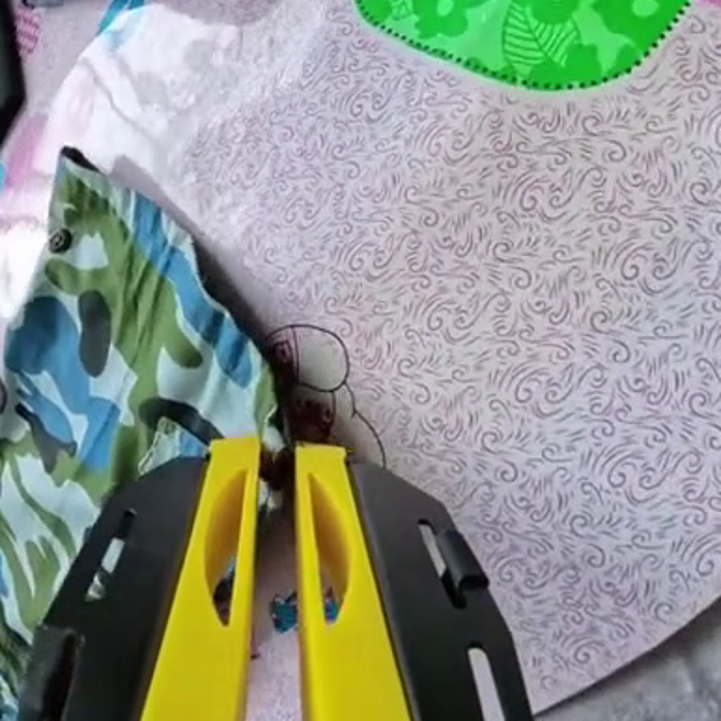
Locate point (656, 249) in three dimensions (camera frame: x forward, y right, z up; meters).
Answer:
(0.104, 0.063, 0.025)

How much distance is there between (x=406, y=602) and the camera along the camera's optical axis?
78 mm

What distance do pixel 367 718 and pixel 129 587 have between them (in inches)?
1.64

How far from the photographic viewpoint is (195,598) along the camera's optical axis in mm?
72

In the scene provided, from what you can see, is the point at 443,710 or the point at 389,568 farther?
the point at 389,568

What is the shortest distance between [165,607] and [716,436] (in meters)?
0.113

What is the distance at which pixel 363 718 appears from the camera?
58 mm

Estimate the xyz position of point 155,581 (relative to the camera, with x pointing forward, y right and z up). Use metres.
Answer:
(0.074, -0.032, -0.035)

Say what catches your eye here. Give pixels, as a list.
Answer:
- shorts (98, 368)

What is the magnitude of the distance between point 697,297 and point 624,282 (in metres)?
0.016

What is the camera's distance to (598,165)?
0.110 m

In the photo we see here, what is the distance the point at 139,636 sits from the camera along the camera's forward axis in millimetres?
64

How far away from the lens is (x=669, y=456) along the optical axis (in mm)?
104

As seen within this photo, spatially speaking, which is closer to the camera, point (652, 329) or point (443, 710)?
point (443, 710)

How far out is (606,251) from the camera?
11.0 centimetres

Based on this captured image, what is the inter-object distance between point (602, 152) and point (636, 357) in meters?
0.045

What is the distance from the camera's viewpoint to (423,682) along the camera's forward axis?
6.4cm
